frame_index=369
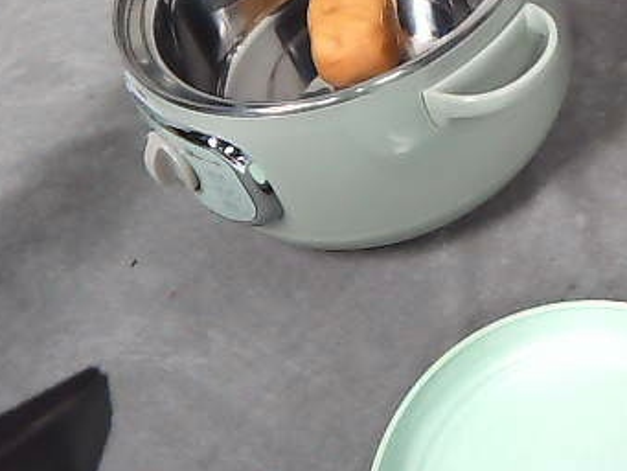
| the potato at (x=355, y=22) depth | 18.2 inches |
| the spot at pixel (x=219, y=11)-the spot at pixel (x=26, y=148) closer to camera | the spot at pixel (x=219, y=11) |
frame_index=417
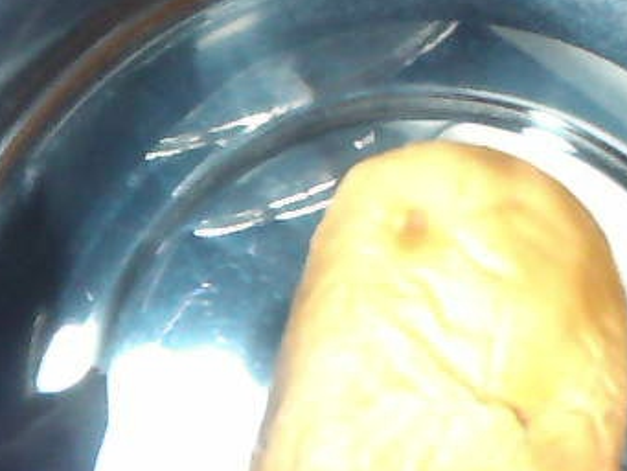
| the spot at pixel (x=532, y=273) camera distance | 4.1 inches |
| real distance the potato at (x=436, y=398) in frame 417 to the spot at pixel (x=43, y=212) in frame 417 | 3.1 inches |
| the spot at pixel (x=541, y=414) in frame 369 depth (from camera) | 15.3 inches |
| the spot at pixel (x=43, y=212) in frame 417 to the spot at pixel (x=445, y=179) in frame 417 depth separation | 1.4 inches |
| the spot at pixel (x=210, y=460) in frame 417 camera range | 6.4 inches |
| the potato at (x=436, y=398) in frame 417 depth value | 4.0 inches |
